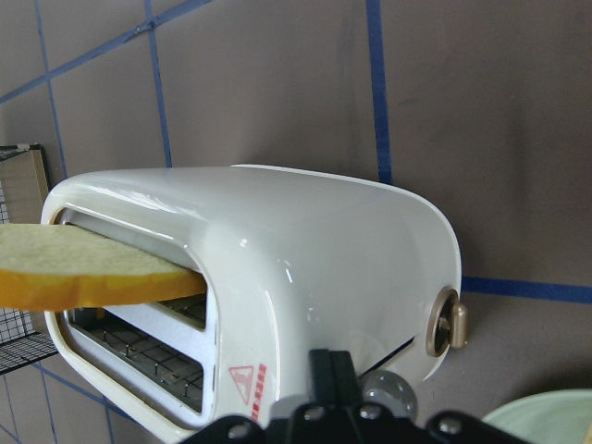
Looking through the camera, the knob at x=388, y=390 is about 0.154 m away.
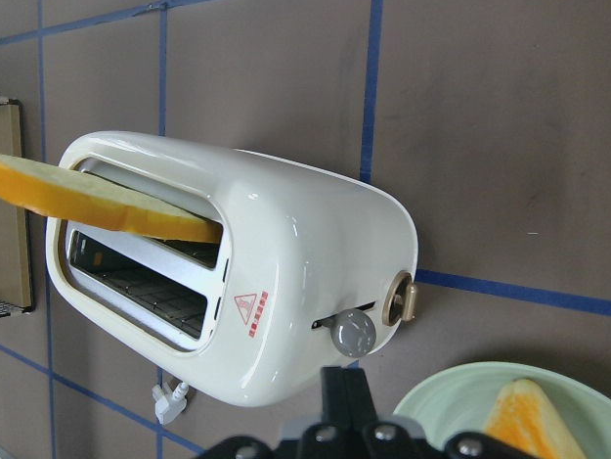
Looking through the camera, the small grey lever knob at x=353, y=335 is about 0.220 m away.
